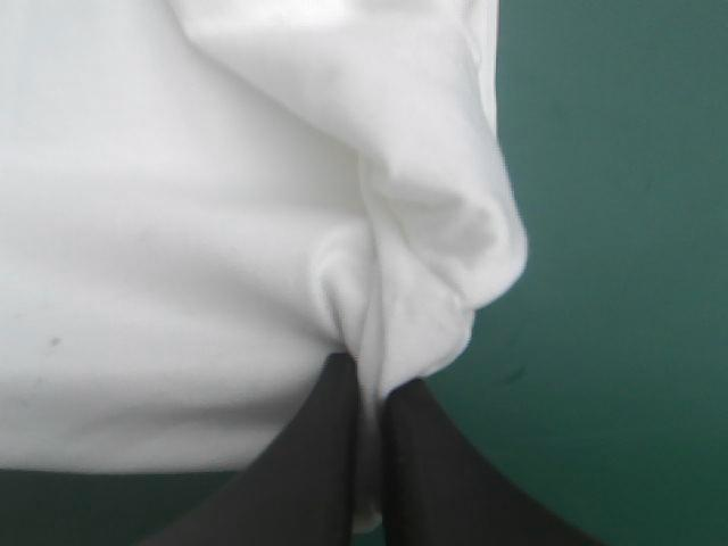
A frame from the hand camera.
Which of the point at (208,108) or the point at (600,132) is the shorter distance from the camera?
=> point at (208,108)
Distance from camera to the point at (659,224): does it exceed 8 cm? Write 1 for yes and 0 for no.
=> 1
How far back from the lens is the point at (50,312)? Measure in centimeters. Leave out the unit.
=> 14.9
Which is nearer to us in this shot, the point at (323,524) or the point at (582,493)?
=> point at (323,524)
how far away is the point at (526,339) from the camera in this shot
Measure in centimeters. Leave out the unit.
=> 18.7
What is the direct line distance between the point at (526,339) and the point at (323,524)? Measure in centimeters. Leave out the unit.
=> 13.7
